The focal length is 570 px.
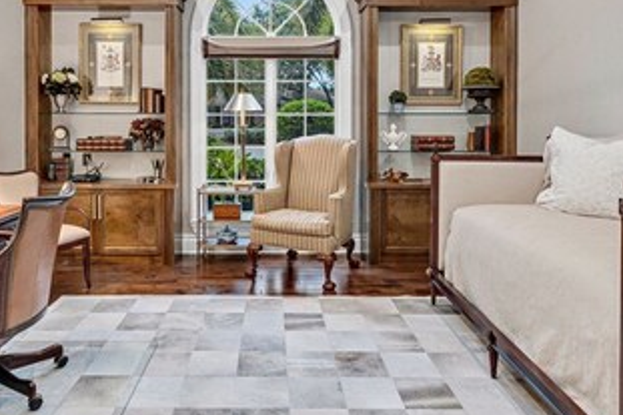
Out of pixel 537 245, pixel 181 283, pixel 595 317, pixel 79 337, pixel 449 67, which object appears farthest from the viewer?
pixel 449 67

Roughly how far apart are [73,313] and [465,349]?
2.43 meters

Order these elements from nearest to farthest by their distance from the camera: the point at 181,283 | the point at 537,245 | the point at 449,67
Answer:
the point at 537,245
the point at 181,283
the point at 449,67

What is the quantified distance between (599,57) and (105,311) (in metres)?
3.69

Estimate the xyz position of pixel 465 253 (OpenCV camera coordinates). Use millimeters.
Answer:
(874, 241, 3409)

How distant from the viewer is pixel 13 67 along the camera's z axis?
457cm

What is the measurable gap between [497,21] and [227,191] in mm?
2932

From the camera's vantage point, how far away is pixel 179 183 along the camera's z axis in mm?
5168

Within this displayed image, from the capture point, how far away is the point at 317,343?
3.35 m

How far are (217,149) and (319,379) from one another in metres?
3.06

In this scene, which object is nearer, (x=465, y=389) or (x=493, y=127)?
(x=465, y=389)

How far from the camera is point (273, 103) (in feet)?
17.9

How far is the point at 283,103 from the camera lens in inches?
216

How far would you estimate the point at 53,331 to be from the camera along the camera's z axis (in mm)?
3435

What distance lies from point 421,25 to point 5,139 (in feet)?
12.5

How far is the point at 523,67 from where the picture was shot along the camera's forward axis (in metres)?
4.98

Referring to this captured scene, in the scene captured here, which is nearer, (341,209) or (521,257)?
(521,257)

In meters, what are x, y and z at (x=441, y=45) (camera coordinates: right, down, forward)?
(1.21, -1.53, 5.25)

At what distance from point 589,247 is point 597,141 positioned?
55.9 inches

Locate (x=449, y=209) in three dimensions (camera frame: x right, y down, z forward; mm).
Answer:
(893, -10, 3840)

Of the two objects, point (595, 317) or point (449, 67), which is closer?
point (595, 317)

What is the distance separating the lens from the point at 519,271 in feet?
8.67

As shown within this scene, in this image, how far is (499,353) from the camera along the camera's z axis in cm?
293
